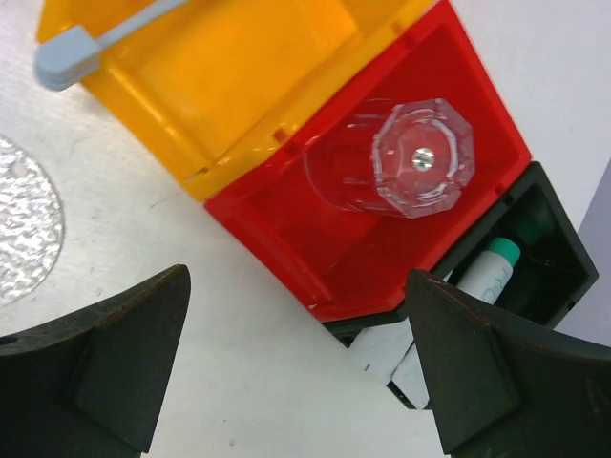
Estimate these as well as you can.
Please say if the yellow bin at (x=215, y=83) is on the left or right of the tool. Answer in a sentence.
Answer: In the photo, the yellow bin at (x=215, y=83) is found to the left of the gripper.
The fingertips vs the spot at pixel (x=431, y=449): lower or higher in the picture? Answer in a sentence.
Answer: The fingertips are higher in the picture.
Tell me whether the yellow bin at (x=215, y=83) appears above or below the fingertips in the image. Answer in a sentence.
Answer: In the image, the yellow bin at (x=215, y=83) is above the fingertips.
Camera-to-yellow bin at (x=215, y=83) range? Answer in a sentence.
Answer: The yellow bin at (x=215, y=83) sits 0.249 m from the camera.
